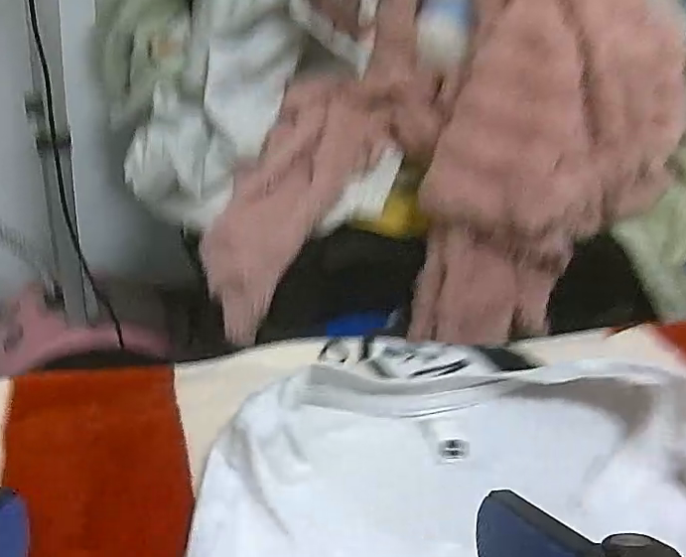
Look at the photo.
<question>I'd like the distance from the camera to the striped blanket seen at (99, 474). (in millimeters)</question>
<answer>284</answer>
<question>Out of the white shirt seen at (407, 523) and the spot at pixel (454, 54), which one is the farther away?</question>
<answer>spot at pixel (454, 54)</answer>
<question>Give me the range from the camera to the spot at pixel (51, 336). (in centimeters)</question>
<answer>115.9</answer>
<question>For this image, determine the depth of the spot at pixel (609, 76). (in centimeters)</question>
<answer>92.1</answer>
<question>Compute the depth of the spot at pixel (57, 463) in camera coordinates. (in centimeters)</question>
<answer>28.4</answer>
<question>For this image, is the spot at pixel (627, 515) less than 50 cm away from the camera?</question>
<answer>yes</answer>
